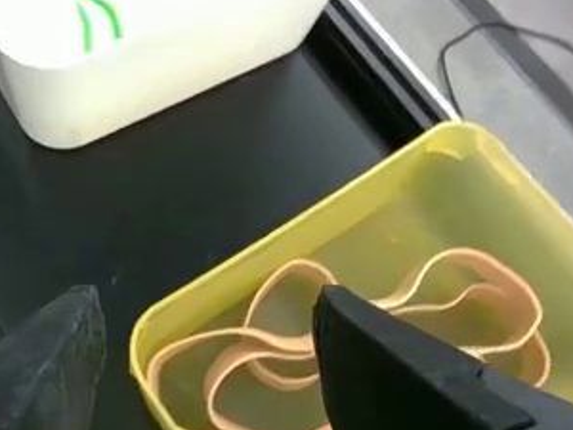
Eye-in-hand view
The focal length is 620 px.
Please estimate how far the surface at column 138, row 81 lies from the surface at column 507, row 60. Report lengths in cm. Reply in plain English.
In the real scene, the surface at column 138, row 81 and the surface at column 507, row 60 are separated by 150.0 centimeters, point to point.
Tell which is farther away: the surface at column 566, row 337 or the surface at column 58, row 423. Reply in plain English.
Looking at the surface at column 566, row 337 and the surface at column 58, row 423, the one further back is the surface at column 566, row 337.
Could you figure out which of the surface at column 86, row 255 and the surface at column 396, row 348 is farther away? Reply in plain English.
Between the surface at column 86, row 255 and the surface at column 396, row 348, the object deeper in the scene is the surface at column 86, row 255.
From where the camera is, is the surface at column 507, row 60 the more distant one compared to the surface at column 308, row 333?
yes
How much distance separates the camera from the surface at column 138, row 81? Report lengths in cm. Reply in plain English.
The surface at column 138, row 81 sits 28.9 centimeters from the camera.
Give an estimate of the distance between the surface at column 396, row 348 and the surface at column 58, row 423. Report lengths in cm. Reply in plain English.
The surface at column 396, row 348 and the surface at column 58, row 423 sit about 4.4 centimeters from each other.
